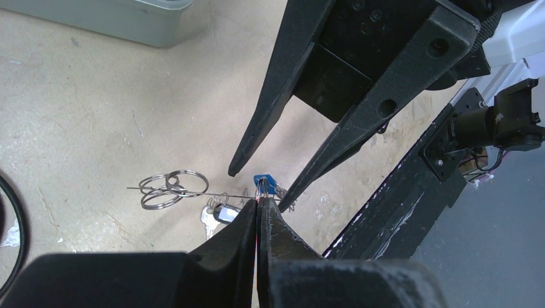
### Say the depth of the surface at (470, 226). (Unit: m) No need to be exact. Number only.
0.47

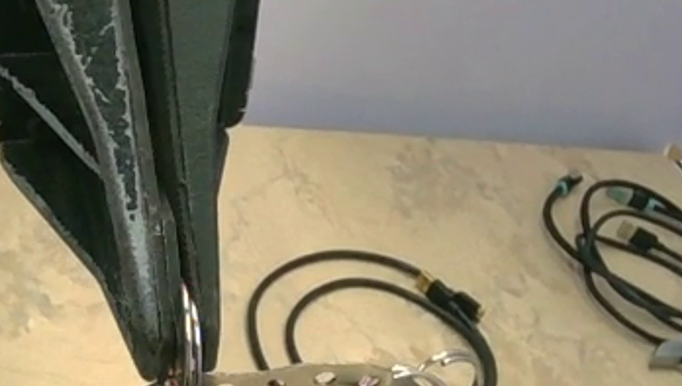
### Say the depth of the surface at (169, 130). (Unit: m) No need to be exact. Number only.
0.15

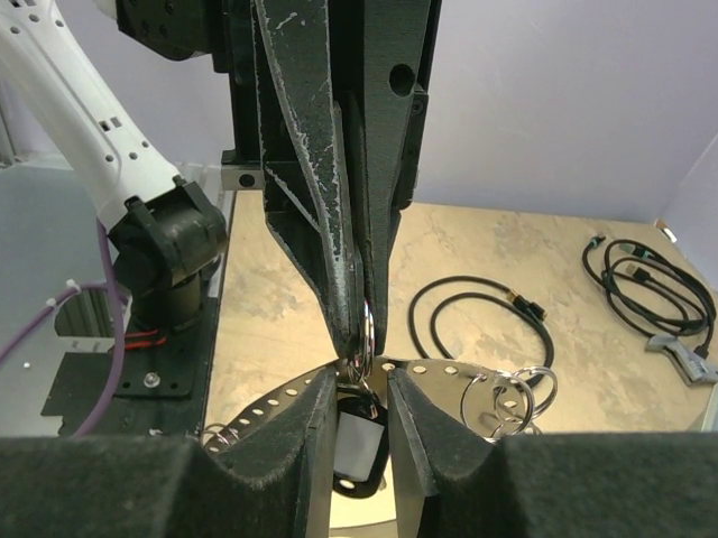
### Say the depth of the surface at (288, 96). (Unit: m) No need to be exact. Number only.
0.14

